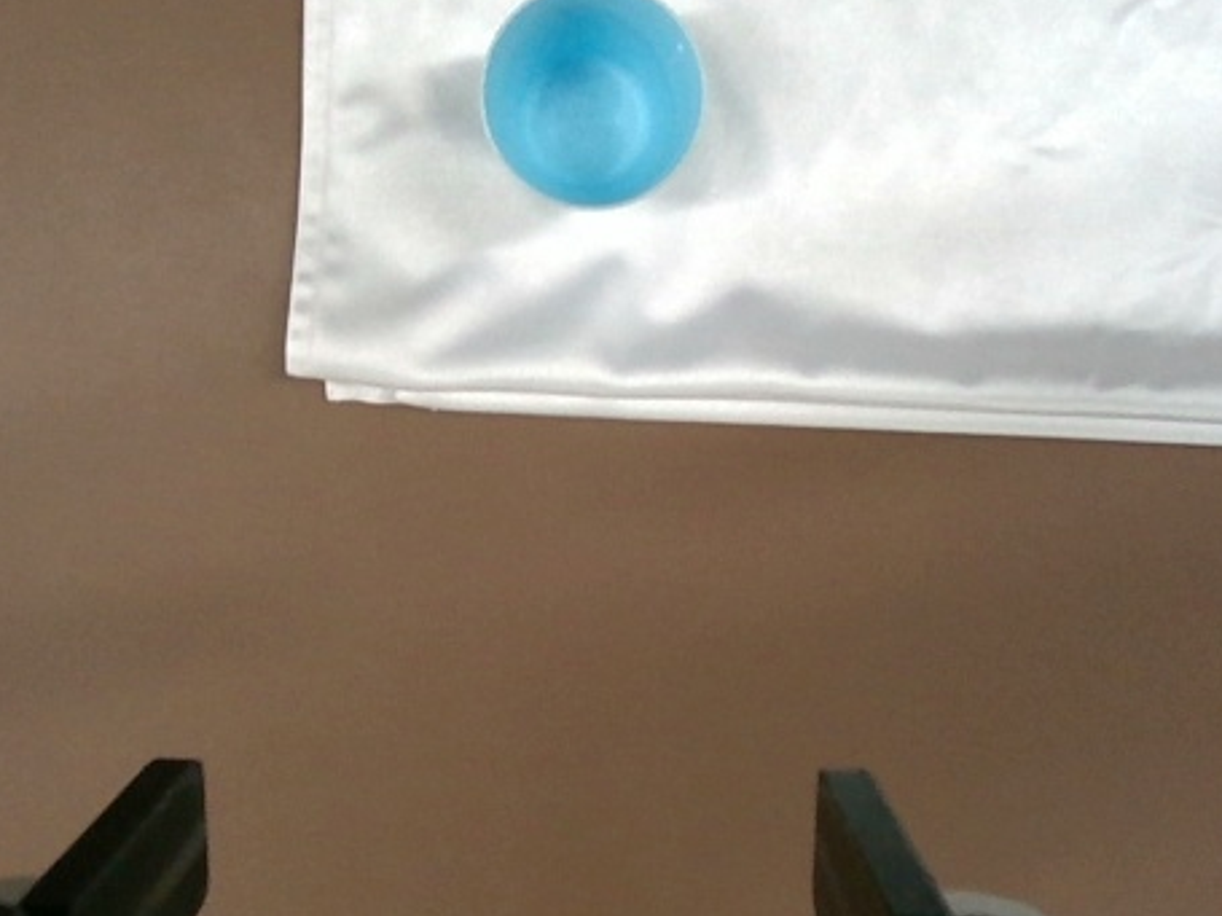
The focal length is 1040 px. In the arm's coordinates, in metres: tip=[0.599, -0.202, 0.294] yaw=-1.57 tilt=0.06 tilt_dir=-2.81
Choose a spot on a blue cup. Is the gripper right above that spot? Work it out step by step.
Blue cup: pixel (589, 68)
Where the gripper would land: (542, 469)
Offset right in the picture ≈ 0.023 m
Offset up in the picture ≈ 0.168 m
Picture right, in the arm's axes = (cos(yaw), sin(yaw)) = (cos(-1.57), sin(-1.57)) = (0.001, -1.000)
Picture up, in the arm's axes = (-sin(yaw), cos(yaw)) = (1.000, 0.001)
Move = offset right · picture right + offset up · picture up = 0.023 · (0.001, -1.000) + 0.168 · (1.000, 0.001) = (0.168, -0.023) m
Target = tip + move = (0.599, -0.202) + (0.168, -0.023) = (0.767, -0.225) m
Distance to move = √(0.168² + (-0.023)²) = 0.170 m
Lined up (within 0.02 m)? 0.170 ≥ 0.02, so no
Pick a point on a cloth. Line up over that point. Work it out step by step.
Cloth: pixel (1062, 154)
Where the gripper would land: (542, 469)
Offset right in the picture ≈ 0.223 m
Offset up in the picture ≈ 0.131 m
Picture right, in the arm's axes = (cos(yaw), sin(yaw)) = (cos(-1.57), sin(-1.57)) = (0.001, -1.000)
Picture up, in the arm's axes = (-sin(yaw), cos(yaw)) = (1.000, 0.001)
Move = offset right · picture right + offset up · picture up = 0.223 · (0.001, -1.000) + 0.131 · (1.000, 0.001) = (0.131, -0.223) m
Target = tip + move = (0.599, -0.202) + (0.131, -0.223) = (0.730, -0.425) m
Distance to move = √(0.131² + (-0.223)²) = 0.259 m
Lined up before the move (within 0.02 m)? 0.259 ≥ 0.02, so no
